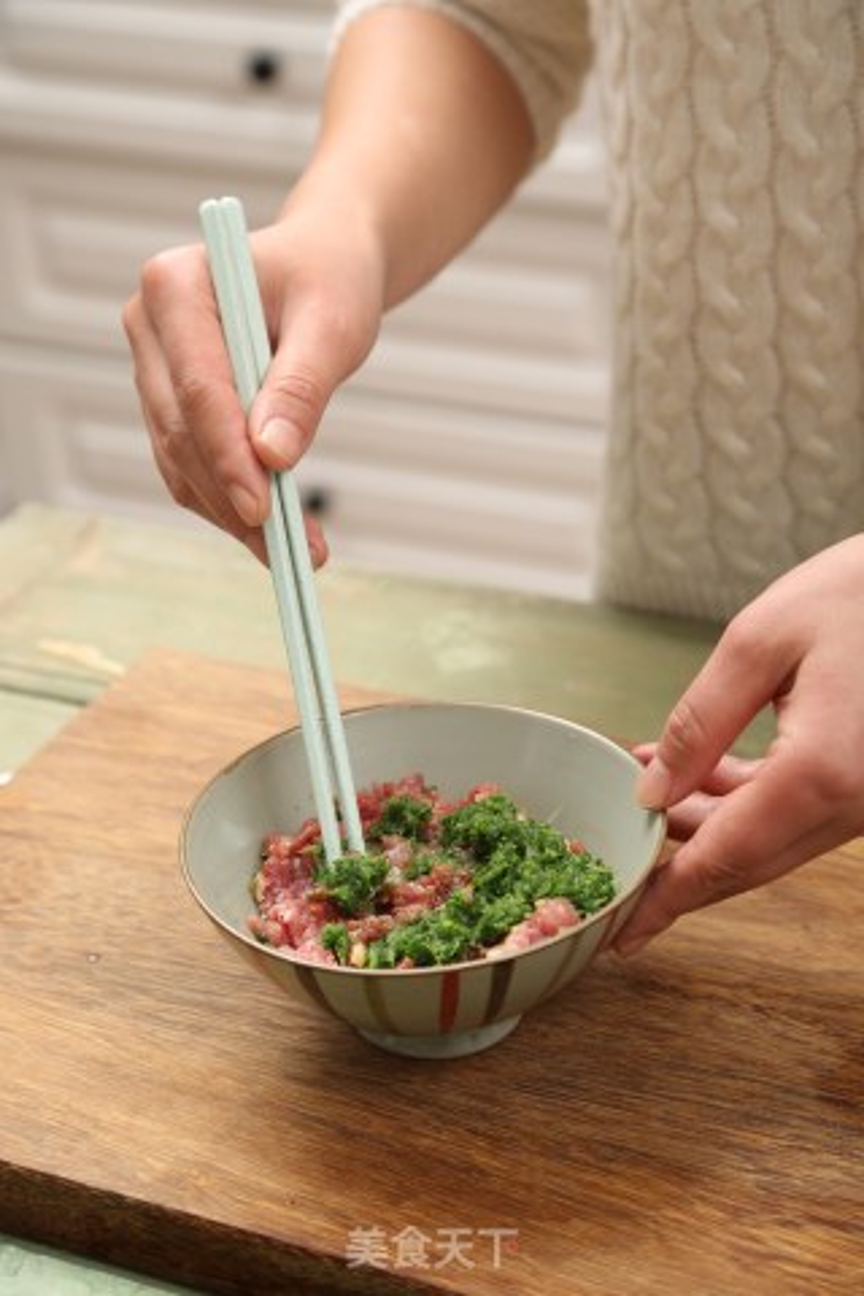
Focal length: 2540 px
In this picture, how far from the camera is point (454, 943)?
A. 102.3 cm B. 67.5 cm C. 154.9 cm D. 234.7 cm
B
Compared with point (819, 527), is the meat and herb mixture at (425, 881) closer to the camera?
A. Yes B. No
A
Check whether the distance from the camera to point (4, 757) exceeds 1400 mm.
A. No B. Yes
A
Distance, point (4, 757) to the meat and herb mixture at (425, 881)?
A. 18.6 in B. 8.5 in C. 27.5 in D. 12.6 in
B
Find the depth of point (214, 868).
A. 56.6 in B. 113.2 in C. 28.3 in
C
